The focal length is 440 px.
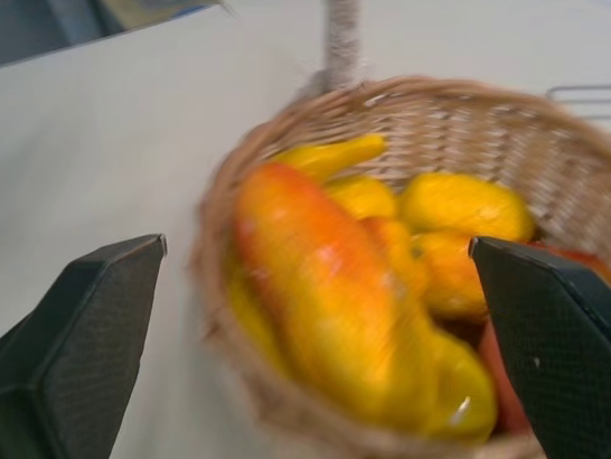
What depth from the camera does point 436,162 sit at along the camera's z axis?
265 millimetres

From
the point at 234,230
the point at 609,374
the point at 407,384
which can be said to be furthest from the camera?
the point at 234,230

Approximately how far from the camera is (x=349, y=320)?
145 millimetres

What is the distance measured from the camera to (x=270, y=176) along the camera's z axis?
186mm

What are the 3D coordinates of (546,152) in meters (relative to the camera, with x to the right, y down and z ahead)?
(0.127, -0.041, 0.235)

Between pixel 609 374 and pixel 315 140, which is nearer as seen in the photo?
pixel 609 374

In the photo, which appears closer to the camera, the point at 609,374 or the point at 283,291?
the point at 609,374

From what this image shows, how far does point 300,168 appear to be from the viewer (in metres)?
0.224

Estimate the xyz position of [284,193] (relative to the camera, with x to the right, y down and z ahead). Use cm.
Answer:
(-0.8, -1.5, 17.6)

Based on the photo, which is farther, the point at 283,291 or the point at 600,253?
the point at 600,253

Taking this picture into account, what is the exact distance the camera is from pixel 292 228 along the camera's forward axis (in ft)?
0.542

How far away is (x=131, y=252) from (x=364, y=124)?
0.622 feet

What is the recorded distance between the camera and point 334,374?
5.36 inches

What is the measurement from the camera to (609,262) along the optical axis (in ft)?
0.697

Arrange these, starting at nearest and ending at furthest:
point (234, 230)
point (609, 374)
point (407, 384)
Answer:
point (609, 374) < point (407, 384) < point (234, 230)

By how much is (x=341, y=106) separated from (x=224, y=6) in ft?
1.368

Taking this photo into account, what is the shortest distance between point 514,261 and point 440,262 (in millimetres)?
131

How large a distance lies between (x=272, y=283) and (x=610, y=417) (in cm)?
11.2

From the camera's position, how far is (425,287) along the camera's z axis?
0.705 ft

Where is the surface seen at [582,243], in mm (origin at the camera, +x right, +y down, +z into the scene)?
(141, 7, 228)

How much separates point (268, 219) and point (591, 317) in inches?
4.67

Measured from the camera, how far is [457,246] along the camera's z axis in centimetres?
22.0

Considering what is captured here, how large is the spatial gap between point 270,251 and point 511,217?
14.5 centimetres
